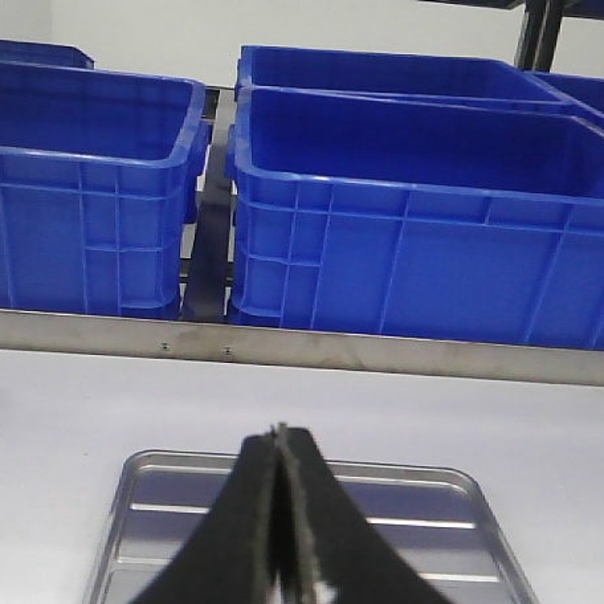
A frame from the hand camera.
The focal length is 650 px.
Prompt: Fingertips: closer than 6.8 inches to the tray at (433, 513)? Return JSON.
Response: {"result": false}

